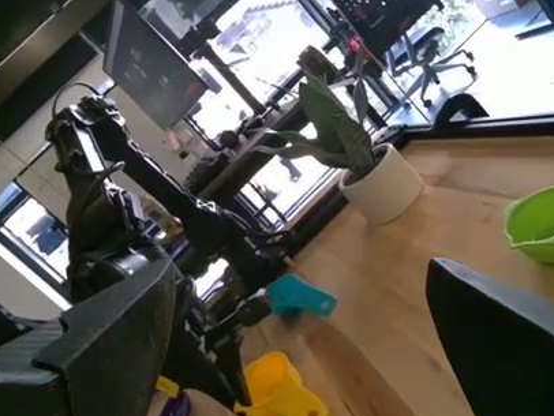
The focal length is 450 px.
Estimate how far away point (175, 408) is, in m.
0.619
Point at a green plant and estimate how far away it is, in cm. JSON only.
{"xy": [341, 145], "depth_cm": 60.5}
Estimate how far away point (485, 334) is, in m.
0.083
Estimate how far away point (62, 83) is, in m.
3.636
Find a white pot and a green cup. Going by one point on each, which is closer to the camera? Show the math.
White pot: at (384, 192), depth: about 60.9 cm
Green cup: at (538, 214), depth: about 38.0 cm
Comparison: 38.0 < 60.9
Answer: green cup
